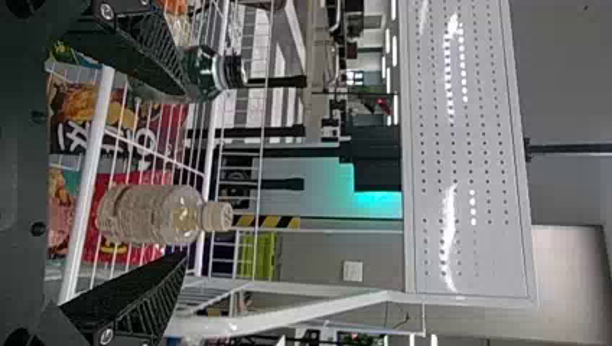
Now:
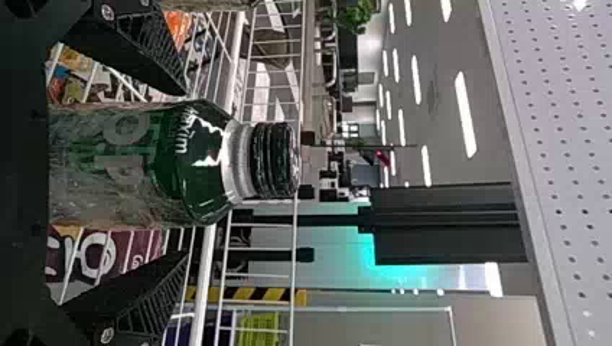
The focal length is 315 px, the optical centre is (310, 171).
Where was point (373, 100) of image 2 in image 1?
[379, 46]
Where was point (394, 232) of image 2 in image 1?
[370, 163]
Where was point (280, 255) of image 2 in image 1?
[275, 184]
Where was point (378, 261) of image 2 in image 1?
[356, 188]
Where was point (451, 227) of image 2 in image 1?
hidden
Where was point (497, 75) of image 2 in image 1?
[400, 28]
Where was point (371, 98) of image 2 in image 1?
[377, 44]
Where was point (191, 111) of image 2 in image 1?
[198, 49]
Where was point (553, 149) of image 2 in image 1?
[426, 78]
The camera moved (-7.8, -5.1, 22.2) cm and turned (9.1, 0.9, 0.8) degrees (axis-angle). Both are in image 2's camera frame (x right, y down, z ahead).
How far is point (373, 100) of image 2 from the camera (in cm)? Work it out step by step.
Match in image 1: (379, 46)
Lens distortion: small
Without the rotation = (379, 46) rotated by (-9.1, -0.9, -0.8) degrees = (369, 100)
Disparity in x = 369 - 373 = -4 px, too small to triangulate
Depth by eye ≈ 996.3 cm
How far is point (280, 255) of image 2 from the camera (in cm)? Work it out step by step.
Match in image 1: (275, 184)
Lens distortion: small
Without the rotation = (275, 184) rotated by (-9.1, -0.9, -0.8) degrees = (270, 235)
Disparity in y = 235 - 255 = -20 px
Pixels from centre = 235 - 171 = 64 px
Depth = (focal length × move down - pixels from centre × move ahead) / disparity = (315 × (-5.1) - 64 × 22.2) / (-20) = (-1606.5 - 1420.8) / (-20) = -3027.3 / (-20) = 151.4 cm
